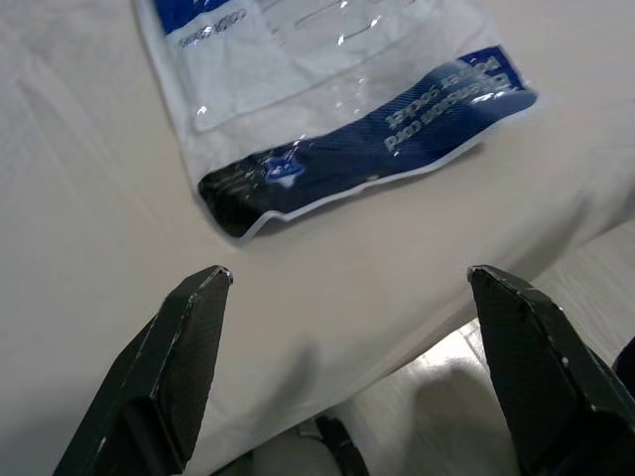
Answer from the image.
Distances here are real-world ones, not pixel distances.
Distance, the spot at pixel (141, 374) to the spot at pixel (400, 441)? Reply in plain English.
approx 0.597m
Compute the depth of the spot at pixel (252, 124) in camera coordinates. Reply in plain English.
Around 0.234m.
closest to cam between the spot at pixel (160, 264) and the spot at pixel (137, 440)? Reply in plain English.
The spot at pixel (137, 440) is nearer.
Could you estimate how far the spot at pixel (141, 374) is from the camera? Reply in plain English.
It's roughly 0.069m from the lens.
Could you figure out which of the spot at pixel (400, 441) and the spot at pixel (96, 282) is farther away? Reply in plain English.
It would be the spot at pixel (400, 441).
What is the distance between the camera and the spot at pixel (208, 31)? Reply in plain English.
Looks like 0.252m.
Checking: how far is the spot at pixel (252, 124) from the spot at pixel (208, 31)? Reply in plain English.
0.073m or so.
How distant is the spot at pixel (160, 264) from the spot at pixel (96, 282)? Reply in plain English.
The distance is about 0.036m.
